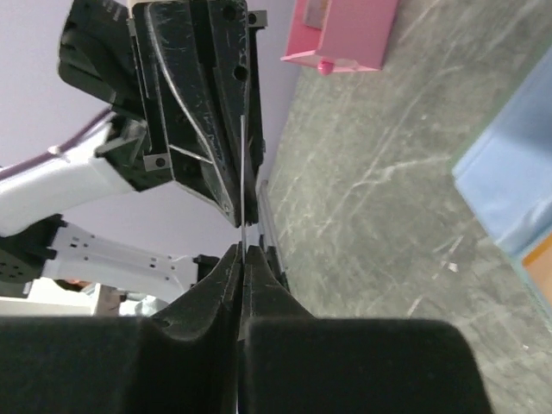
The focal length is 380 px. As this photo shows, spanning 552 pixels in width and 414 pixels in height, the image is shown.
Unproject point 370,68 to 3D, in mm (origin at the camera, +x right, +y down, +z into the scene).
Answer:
(100, -147, 399)

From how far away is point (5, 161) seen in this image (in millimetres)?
695

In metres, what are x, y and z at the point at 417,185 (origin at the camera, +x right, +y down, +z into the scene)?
(0.116, -0.017, 0.311)

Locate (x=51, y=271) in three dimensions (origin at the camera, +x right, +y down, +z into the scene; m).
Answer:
(-0.281, 0.080, 0.453)

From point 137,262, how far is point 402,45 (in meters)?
0.417

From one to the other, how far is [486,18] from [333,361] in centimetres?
30.8

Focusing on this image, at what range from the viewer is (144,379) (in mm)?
34

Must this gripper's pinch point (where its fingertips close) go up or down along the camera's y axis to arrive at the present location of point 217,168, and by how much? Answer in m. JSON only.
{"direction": "up", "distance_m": 0.036}

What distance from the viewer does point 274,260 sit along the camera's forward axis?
650mm

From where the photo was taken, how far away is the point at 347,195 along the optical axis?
43.2cm

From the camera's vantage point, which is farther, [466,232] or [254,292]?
[466,232]

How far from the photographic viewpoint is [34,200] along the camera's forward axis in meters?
0.370

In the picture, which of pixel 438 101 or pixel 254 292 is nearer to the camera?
pixel 254 292

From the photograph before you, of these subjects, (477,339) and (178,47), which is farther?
(477,339)

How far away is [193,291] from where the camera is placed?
0.094 meters

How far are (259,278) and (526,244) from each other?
0.544 ft

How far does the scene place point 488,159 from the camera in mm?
231

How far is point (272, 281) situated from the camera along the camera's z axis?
4.03 inches

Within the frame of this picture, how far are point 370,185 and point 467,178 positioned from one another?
0.143 m

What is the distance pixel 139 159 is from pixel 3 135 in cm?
52.6

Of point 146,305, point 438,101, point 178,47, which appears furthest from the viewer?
point 146,305

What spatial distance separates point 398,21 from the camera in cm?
37.7

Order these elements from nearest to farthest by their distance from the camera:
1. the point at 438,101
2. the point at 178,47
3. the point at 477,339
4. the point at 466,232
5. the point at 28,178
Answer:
the point at 178,47 → the point at 477,339 → the point at 466,232 → the point at 438,101 → the point at 28,178

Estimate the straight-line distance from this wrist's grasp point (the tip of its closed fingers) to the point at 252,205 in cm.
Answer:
3.1

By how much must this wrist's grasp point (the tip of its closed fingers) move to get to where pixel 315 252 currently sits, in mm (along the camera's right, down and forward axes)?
(63, 42, 350)

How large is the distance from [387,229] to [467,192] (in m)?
0.108

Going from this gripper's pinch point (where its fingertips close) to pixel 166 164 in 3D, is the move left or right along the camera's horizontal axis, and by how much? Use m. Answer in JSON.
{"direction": "left", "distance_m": 0.058}
